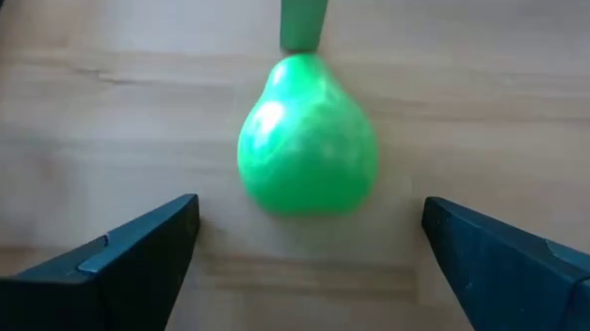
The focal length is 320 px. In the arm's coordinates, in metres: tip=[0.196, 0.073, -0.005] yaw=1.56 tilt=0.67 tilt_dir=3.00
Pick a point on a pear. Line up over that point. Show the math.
Pear: pixel (307, 150)
Going straight down, the gripper lands at: (310, 211)
Offset right in the picture ≈ -0.005 m
Offset up in the picture ≈ 0.014 m
Picture right, in the arm's axes = (cos(yaw), sin(yaw)) = (cos(1.56), sin(1.56)) = (0.011, 1.000)
Picture up, in the arm's axes = (-sin(yaw), cos(yaw)) = (-1.000, 0.011)
Move = offset right · picture right + offset up · picture up = -0.005 · (0.011, 1.000) + 0.014 · (-1.000, 0.011) = (-0.014, -0.005) m
Goal = tip + move = (0.196, 0.073) + (-0.014, -0.005) = (0.182, 0.068) m
Distance to move = √((-0.014)² + (-0.005)²) = 0.015 m
Lined up already (within 0.02 m)? 0.015 < 0.02, so yes
